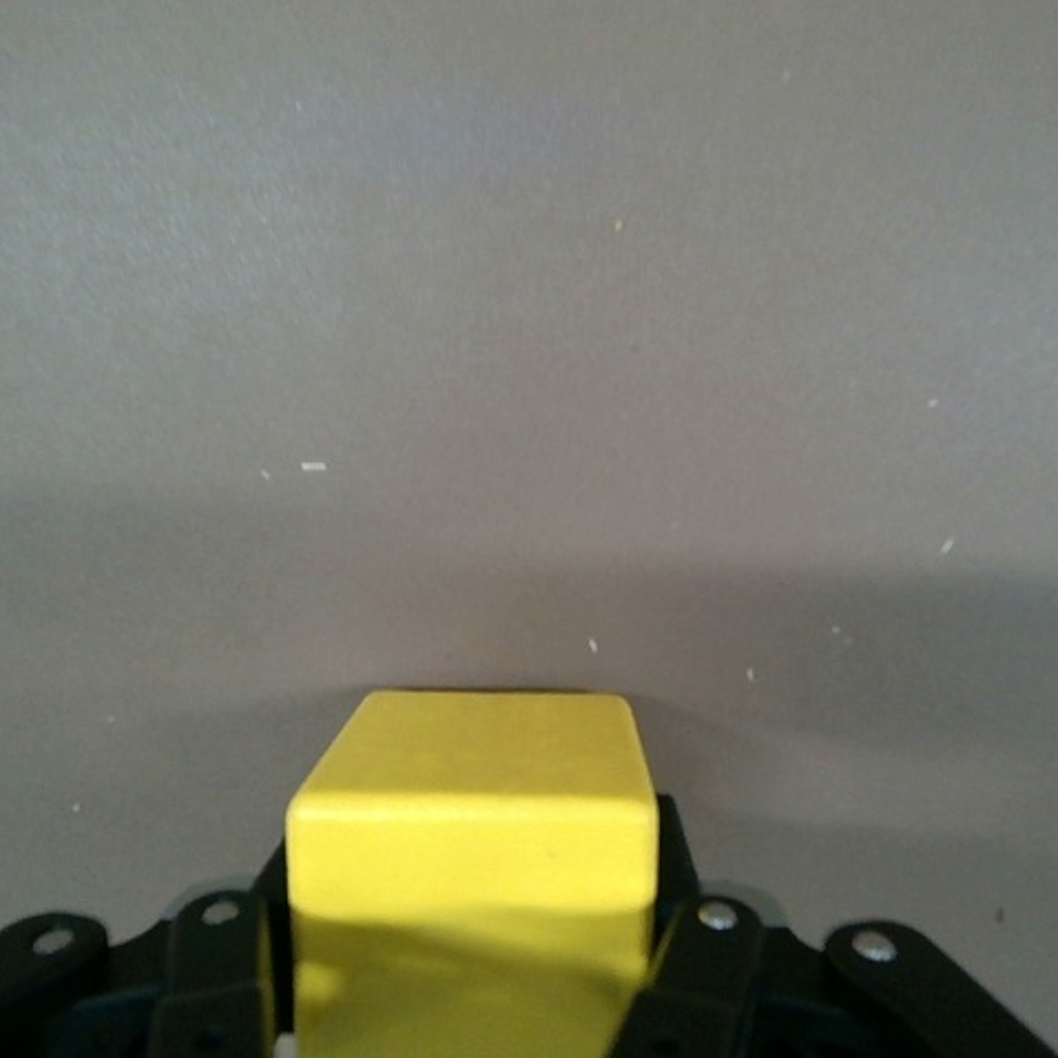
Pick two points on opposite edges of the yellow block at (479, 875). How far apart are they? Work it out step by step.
Real size ≈ 4.9 cm
Edge pixels: (288, 875), (654, 875)
Apparent size = 654 - 288 = 366 px
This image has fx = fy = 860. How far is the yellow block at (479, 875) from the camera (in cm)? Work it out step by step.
Distance from the camera = focal length × real size / apparent size = 860 × 4.9 / 366 = 11.5 cm
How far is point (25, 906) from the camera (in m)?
0.17
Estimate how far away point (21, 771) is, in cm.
16.9
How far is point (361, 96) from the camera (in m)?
0.15
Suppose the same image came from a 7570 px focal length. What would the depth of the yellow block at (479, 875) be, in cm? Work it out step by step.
Distance from the camera = focal length × real size / apparent size = 7570 × 4.9 / 366 = 101.3 cm
